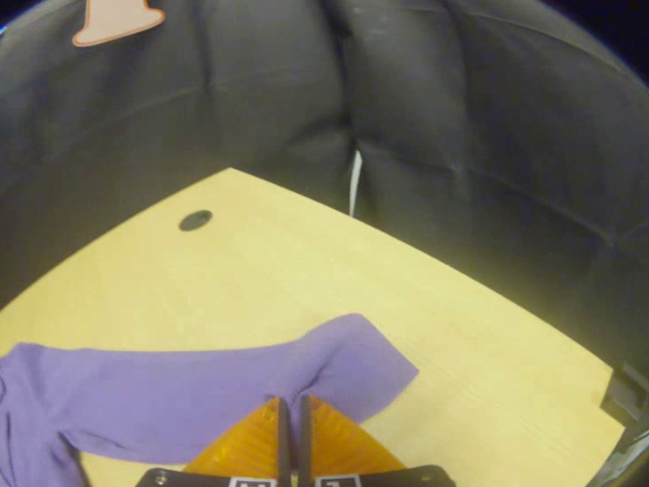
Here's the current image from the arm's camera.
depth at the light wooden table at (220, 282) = 11.3 inches
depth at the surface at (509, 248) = 18.8 inches
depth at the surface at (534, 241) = 17.0 inches
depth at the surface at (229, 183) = 19.1 inches
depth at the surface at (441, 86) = 15.5 inches
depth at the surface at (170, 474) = 1.9 inches
